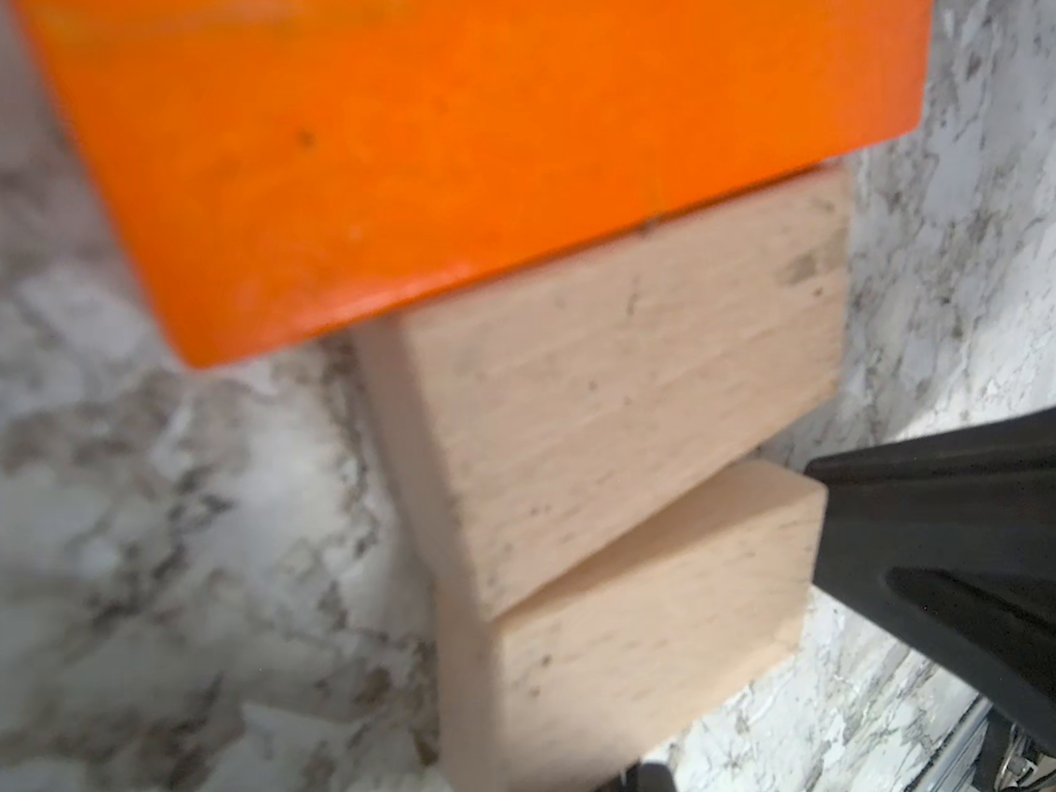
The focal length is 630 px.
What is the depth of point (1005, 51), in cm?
12.3
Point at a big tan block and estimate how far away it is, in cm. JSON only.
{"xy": [573, 389], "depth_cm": 5.8}
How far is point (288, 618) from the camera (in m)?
0.062
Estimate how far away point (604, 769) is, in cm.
7.6
